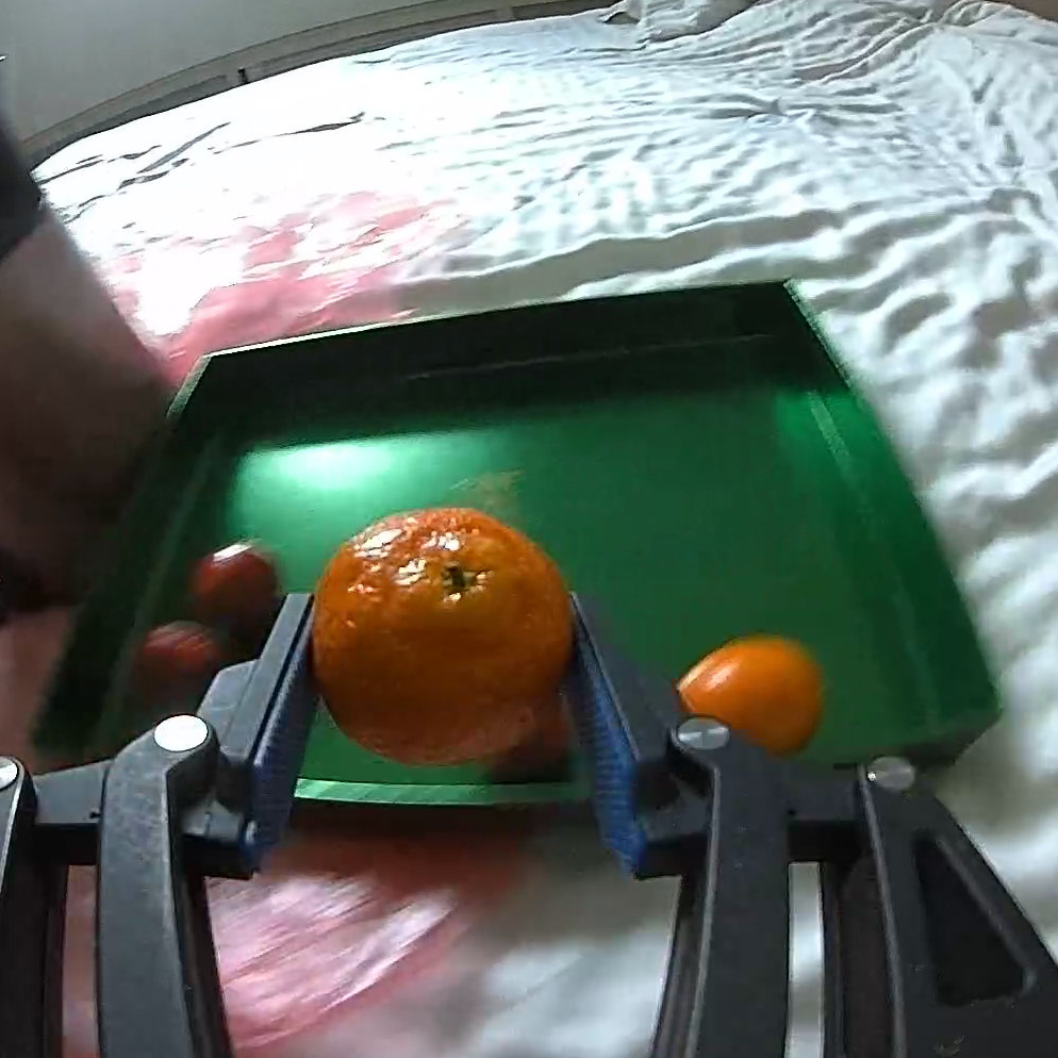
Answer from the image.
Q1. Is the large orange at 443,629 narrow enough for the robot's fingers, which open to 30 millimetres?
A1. No.

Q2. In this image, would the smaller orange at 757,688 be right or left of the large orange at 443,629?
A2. Right.

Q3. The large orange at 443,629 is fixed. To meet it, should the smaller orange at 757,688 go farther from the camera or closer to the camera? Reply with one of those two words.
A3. Closer.

